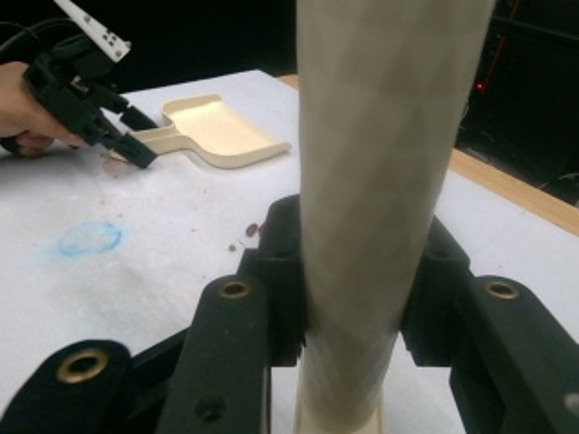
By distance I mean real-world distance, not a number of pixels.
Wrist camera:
Question: Distance, point (397, 179) to point (109, 337)? Answer in a sentence.
Answer: The direct distance between point (397, 179) and point (109, 337) works out to 27.1 cm.

Question: How far apart are point (219, 129) and point (138, 324) in real space, point to point? Answer in a sentence.
Answer: The 3D distance between point (219, 129) and point (138, 324) comes to 31.0 cm.

Question: Looking from the camera, how much further away is point (511, 152) than point (303, 281)? Answer in a sentence.
Answer: How much farther point (511, 152) is than point (303, 281) from the camera: 167.6 cm.

Question: Please report the distance between the lens and point (109, 337). Answer in a sentence.
Answer: From the viewpoint of this photo, point (109, 337) is 27.3 cm away.

Question: Guess how far point (397, 179) is from the lens. Answer in a sentence.
Answer: Looking through the camera, point (397, 179) is about 5.6 cm away.

Question: Nearer to camera: point (219, 129), or point (138, 324)? Answer in a sentence.
Answer: Looking at point (219, 129) and point (138, 324), what sits nearer the lens is point (138, 324).

Question: What's the depth of point (576, 152) in this frame? Answer in a sentence.
Answer: From the lens, point (576, 152) is about 147.0 cm away.

